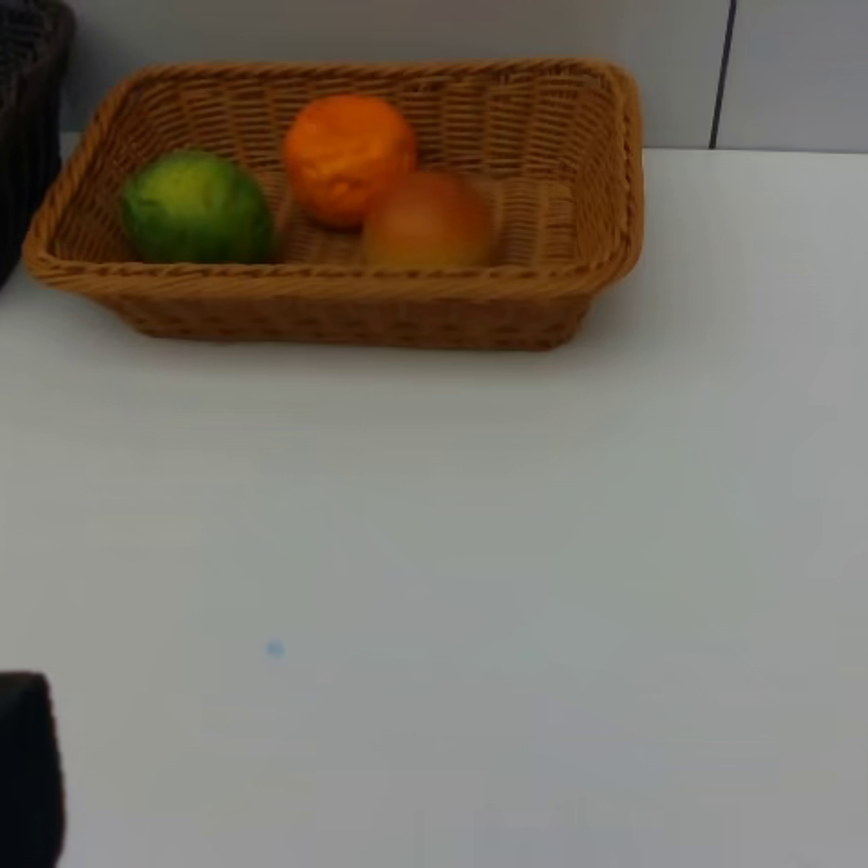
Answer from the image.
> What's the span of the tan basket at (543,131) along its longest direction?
29.9 cm
